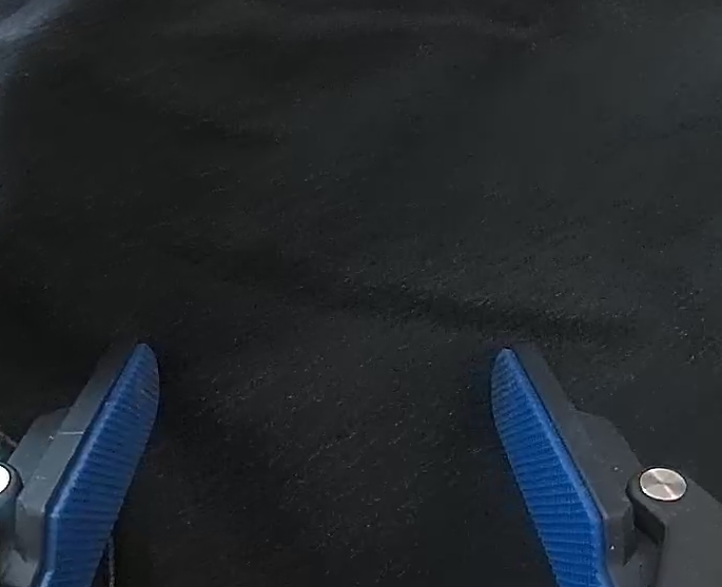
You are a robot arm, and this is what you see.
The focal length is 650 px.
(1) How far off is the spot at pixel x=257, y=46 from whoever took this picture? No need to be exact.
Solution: 6 inches
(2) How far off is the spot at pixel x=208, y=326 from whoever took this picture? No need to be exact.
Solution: 5 inches
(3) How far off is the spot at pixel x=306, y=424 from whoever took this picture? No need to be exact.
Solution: 5 inches
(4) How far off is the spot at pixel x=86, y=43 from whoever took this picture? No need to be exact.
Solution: 5 inches
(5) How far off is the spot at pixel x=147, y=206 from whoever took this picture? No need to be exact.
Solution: 5 inches
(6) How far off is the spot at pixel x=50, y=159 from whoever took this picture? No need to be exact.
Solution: 5 inches
